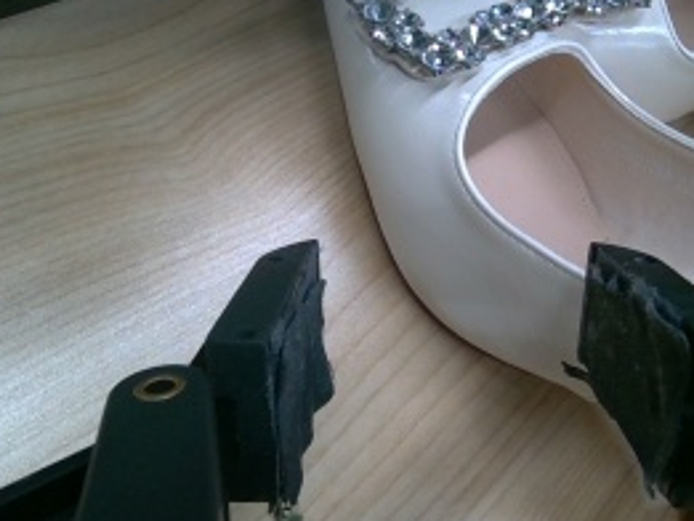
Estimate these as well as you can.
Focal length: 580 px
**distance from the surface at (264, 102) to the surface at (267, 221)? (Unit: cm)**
About 3.8 cm apart.

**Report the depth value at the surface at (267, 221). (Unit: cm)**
Around 15.7 cm.

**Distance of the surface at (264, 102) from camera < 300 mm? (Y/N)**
Y

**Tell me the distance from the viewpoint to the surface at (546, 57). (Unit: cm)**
About 15.8 cm.

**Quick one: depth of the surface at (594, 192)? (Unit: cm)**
The camera is 17.5 cm from the surface at (594, 192).

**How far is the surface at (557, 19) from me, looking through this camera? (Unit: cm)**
15.1 cm, roughly.

